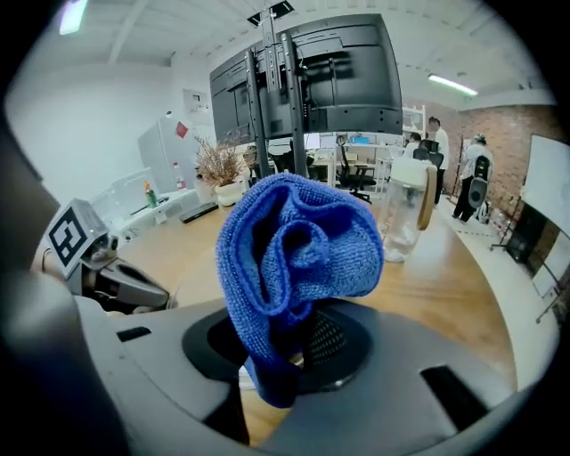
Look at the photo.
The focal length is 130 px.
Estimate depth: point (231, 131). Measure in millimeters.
775 millimeters
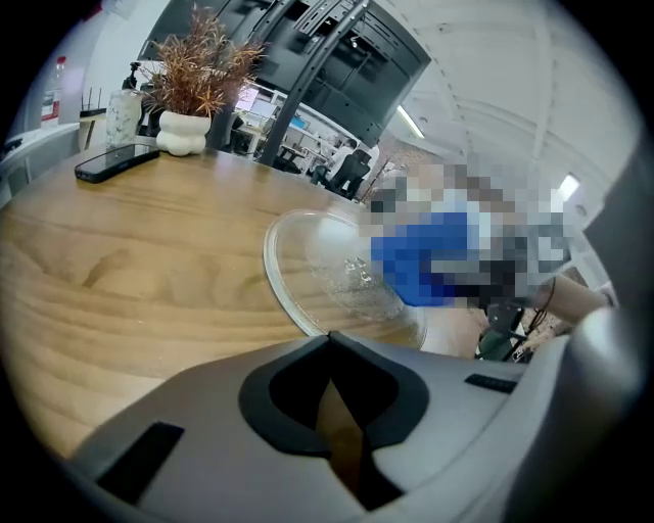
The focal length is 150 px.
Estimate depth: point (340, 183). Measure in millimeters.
2182 millimeters
